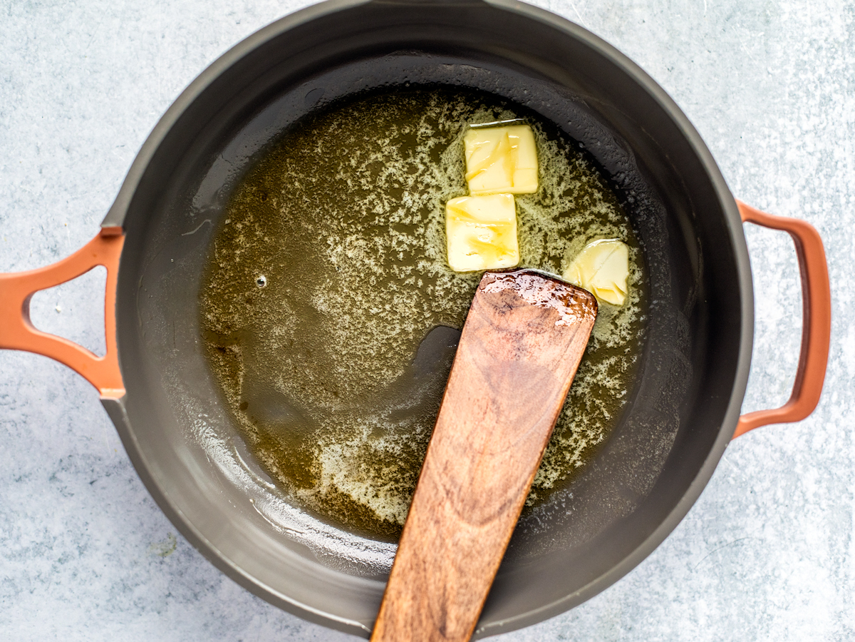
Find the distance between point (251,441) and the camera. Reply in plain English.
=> In this image, the depth of point (251,441) is roughly 36.1 cm.
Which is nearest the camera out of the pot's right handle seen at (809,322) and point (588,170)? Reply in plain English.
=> Between point (588,170) and the pot's right handle seen at (809,322), the nearer to the camera turns out to be the pot's right handle seen at (809,322).
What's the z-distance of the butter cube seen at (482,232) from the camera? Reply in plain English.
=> In camera coordinates, the butter cube seen at (482,232) has a depth of 33.8 cm.
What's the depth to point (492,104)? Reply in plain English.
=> Point (492,104) appears at a camera distance of 35.3 cm.
